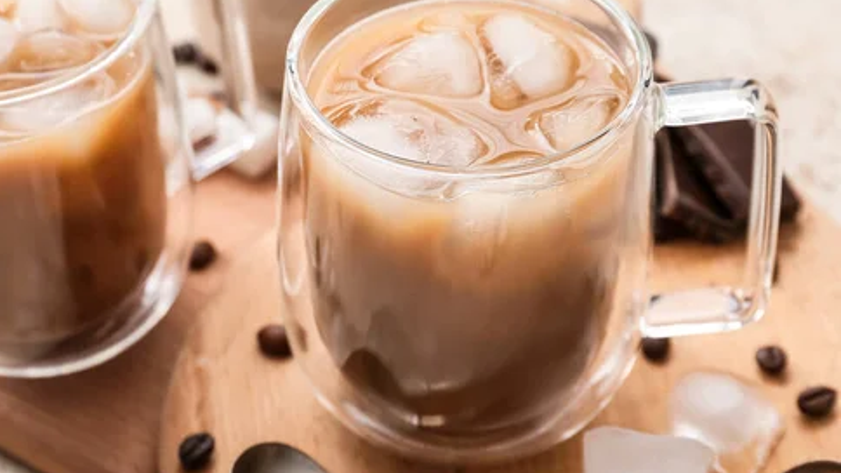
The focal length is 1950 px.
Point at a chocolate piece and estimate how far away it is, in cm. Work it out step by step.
Location: (730, 166)
Endpoints: (692, 127), (786, 221)
Apparent span = sqrt((786 - 692)^2 + (221 - 127)^2) = 133 px
Real span: about 3.6 cm
Depth = focal length * real span / apparent span = 1950 * 3.6 / 133 = 52.8 cm
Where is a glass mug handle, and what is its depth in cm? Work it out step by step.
Location: (760, 214)
Endpoints: (718, 331), (735, 80)
Apparent span = sqrt((735 - 718)^2 + (331 - 80)^2) = 252 px
Real span: about 5.7 cm
Depth = focal length * real span / apparent span = 1950 * 5.7 / 252 = 44.1 cm
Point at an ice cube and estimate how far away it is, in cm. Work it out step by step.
Location: (416, 134)
Endpoints: (348, 120), (482, 150)
Apparent span = sqrt((482 - 348)^2 + (150 - 120)^2) = 137 px
Real span: about 2.9 cm
Depth = focal length * real span / apparent span = 1950 * 2.9 / 137 = 41.3 cm
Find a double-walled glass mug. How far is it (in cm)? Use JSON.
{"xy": [487, 240], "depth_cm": 41.2}
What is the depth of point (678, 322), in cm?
46.0
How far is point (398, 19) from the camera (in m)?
0.454
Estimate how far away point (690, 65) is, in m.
0.629
